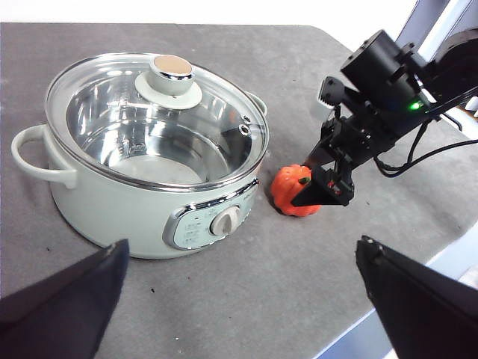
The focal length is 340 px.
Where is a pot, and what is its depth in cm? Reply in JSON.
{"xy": [154, 142], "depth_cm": 49.8}
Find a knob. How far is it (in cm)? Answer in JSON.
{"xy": [226, 222], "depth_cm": 36.0}
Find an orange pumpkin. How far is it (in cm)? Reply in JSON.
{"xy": [291, 179], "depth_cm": 50.1}
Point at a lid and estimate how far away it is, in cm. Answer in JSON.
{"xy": [198, 138], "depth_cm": 48.9}
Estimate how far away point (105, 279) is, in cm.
11.0
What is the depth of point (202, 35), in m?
0.89
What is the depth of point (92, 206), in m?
0.33
